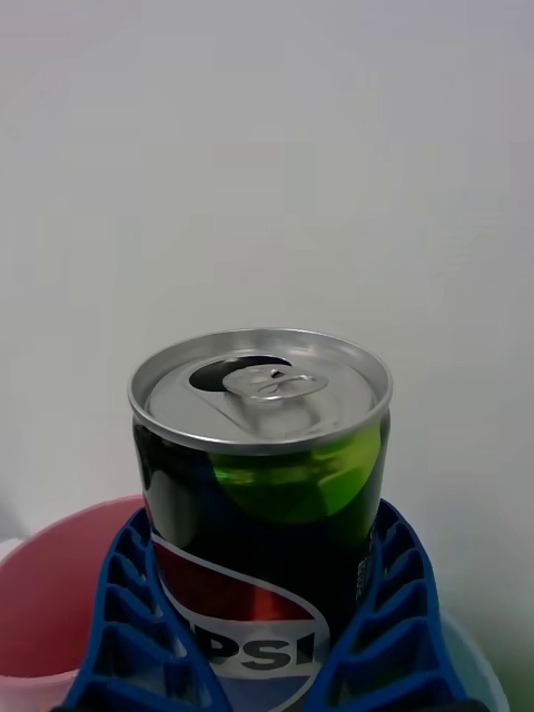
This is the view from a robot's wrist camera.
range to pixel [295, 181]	26.4 cm
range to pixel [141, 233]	33.0 cm
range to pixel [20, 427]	57.4 cm
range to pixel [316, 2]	22.3 cm
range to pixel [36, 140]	35.7 cm
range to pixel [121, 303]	36.6 cm
